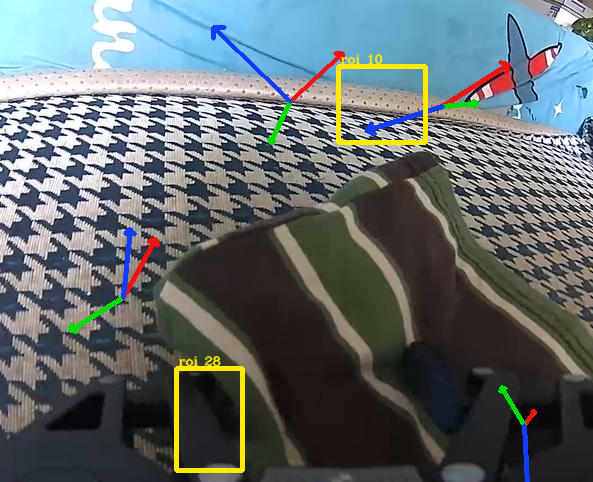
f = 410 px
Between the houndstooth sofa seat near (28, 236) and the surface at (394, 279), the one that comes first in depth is the surface at (394, 279).
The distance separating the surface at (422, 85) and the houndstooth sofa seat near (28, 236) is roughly 40.3 centimeters.
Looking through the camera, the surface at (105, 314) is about 16.4 centimeters away.
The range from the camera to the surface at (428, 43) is 40.1 centimeters.
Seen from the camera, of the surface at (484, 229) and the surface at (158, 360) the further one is the surface at (484, 229).
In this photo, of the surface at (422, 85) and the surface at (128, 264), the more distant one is the surface at (422, 85).
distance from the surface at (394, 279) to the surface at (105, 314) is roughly 12.2 centimeters
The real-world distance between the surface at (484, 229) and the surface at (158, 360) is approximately 23.5 centimeters.
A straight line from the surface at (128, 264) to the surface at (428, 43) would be 38.4 centimeters long.
